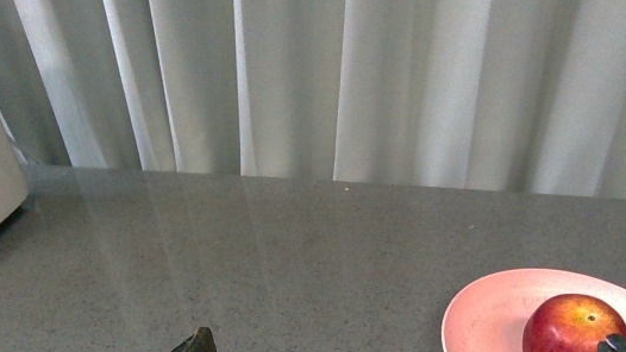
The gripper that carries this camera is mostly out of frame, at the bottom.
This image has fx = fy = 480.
**Question:** Tell me whether the jaws would still fall short of the apple once pushed 10 cm along their axis.
**Answer:** yes

**Question:** What's the sideways correction so the jaws line up with the apple?
**Answer:** 15 cm to the right

